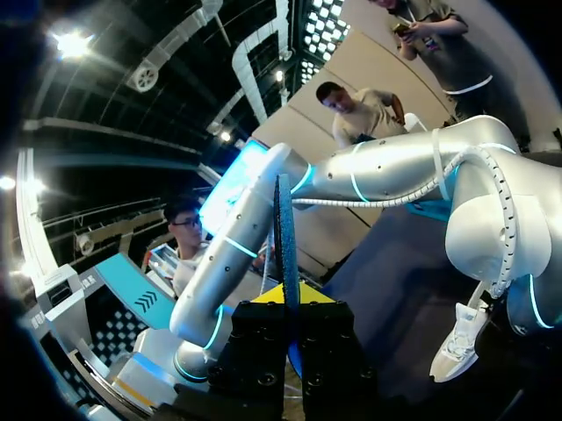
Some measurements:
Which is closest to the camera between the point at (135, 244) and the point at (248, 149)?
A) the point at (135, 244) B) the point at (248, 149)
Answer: B)
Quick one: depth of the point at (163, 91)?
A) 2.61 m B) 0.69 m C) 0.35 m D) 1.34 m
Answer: A)
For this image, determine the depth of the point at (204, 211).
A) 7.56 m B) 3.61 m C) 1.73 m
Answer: C)
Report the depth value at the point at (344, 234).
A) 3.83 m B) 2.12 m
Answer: B)
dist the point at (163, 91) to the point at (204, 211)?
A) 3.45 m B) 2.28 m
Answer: A)
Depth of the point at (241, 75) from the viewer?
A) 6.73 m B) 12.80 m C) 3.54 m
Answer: C)
